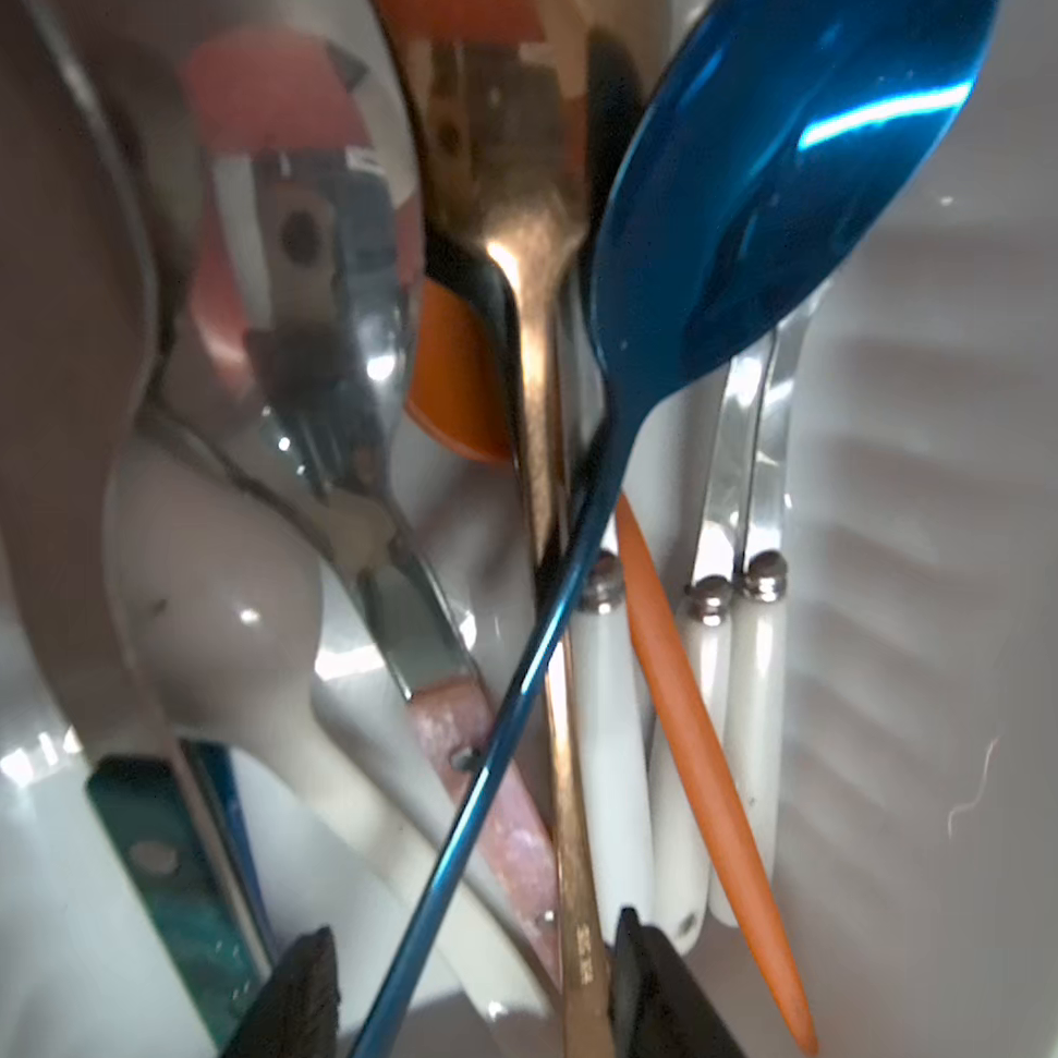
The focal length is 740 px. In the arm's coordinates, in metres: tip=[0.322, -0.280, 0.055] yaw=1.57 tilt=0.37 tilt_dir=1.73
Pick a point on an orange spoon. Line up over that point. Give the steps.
Orange spoon: at (453, 403)
Going straight down, the gripper lands at: (419, 815)
Gap right in the image ≈ 0.007 m
Gap up in the image ≈ 0.062 m
Image right, in the arm's axes = (cos(yaw), sin(yaw)) = (cos(1.57), sin(1.57)) = (0.001, 1.000)
Image up, in the arm's axes = (-sin(yaw), cos(yaw)) = (-1.000, 0.001)
Move = gap right × image right + gap up × image up = 0.007 × (0.001, 1.000) + 0.062 × (-1.000, 0.001) = (-0.062, 0.007) m
Goal = tip + move = (0.322, -0.280) + (-0.062, 0.007) = (0.260, -0.273) m
Distance to move = √((-0.062)² + 0.007²) = 0.062 m
Lined up to begin with (within 0.02 m)? 0.062 ≥ 0.02, so no
